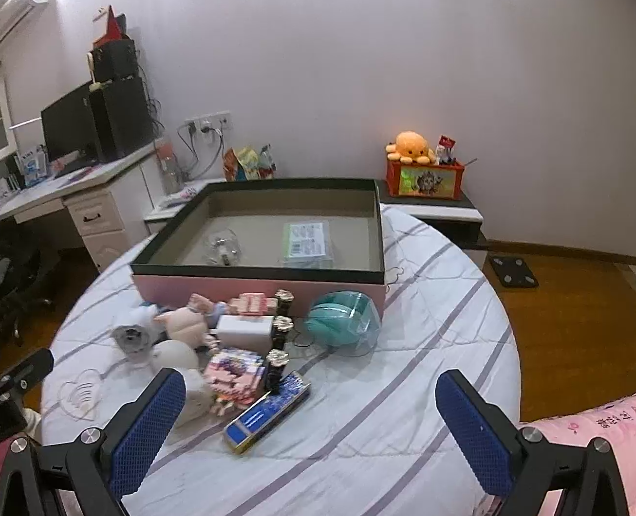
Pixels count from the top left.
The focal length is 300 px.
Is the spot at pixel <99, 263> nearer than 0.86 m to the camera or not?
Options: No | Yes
No

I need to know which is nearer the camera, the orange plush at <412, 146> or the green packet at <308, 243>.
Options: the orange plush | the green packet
the green packet

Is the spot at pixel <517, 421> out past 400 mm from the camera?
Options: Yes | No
No

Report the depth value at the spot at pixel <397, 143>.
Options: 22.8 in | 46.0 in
46.0 in

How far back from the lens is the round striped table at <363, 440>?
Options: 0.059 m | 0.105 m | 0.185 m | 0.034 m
0.185 m

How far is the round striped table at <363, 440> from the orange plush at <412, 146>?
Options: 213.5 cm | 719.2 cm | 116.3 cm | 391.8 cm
116.3 cm

